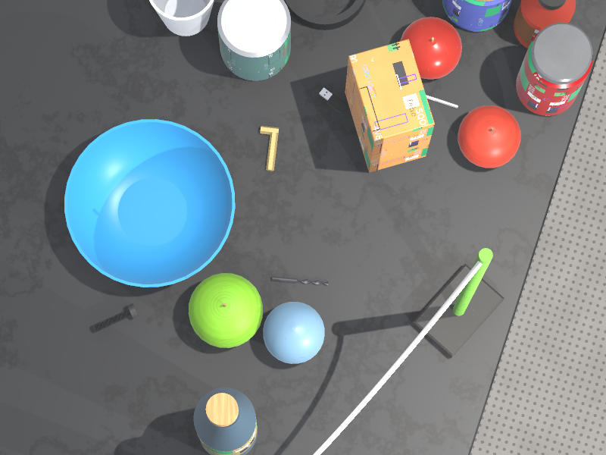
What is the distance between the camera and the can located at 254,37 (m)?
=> 2.5 m
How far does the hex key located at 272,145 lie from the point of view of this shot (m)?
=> 2.6 m
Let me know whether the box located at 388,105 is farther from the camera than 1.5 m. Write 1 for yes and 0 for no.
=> 1
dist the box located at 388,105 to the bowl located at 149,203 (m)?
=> 0.3 m
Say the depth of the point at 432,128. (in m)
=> 2.4 m
